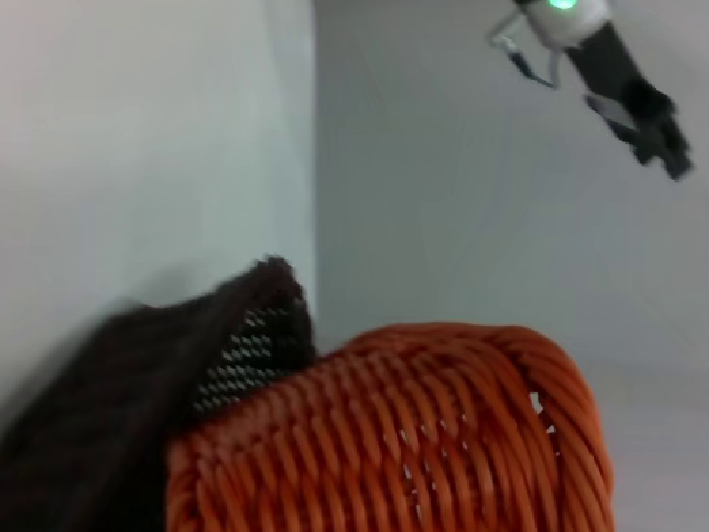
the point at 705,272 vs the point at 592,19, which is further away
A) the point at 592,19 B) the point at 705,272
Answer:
B) the point at 705,272
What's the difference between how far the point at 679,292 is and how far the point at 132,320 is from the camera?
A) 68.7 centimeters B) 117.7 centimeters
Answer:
A) 68.7 centimeters
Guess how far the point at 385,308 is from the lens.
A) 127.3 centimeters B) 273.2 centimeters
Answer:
A) 127.3 centimeters
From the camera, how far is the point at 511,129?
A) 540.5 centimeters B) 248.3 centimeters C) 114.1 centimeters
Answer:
C) 114.1 centimeters
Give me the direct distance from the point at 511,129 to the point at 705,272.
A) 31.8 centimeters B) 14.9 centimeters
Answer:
A) 31.8 centimeters
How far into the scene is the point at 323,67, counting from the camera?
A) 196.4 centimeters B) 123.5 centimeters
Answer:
B) 123.5 centimeters
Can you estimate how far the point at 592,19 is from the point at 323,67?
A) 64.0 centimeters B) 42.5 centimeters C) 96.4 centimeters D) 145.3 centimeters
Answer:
A) 64.0 centimeters
